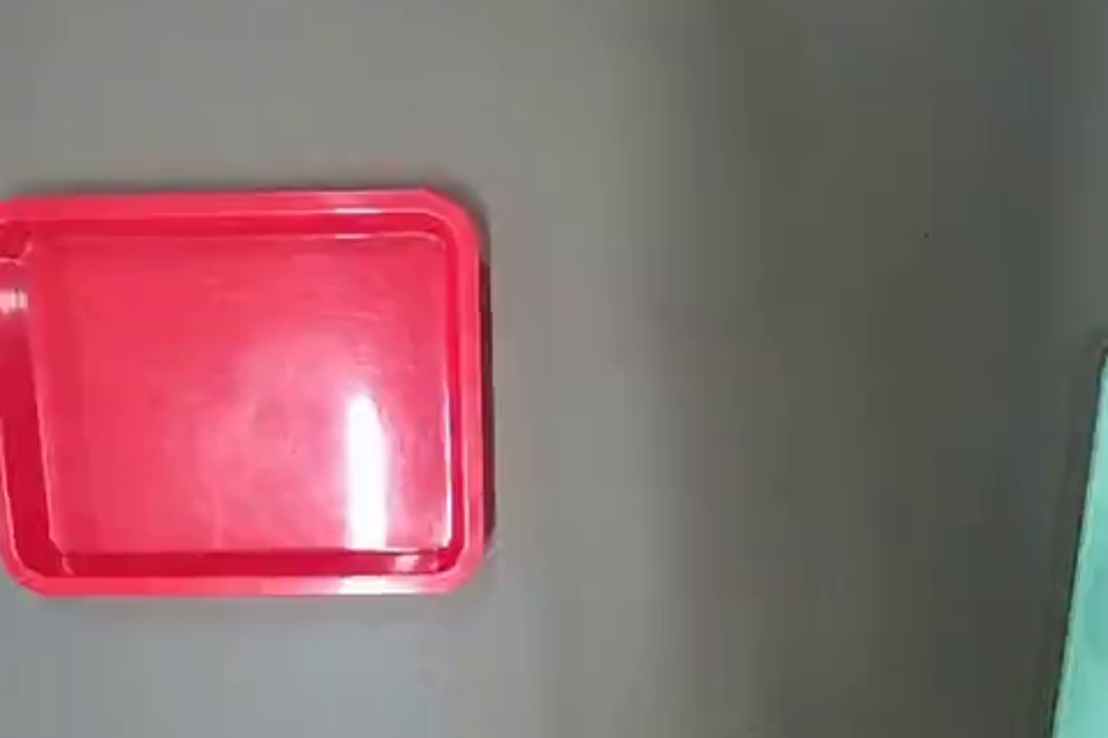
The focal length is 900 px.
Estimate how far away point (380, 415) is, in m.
0.62
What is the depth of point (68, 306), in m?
0.61
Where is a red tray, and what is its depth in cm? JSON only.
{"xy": [234, 396], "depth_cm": 61.7}
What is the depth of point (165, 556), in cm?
63.4
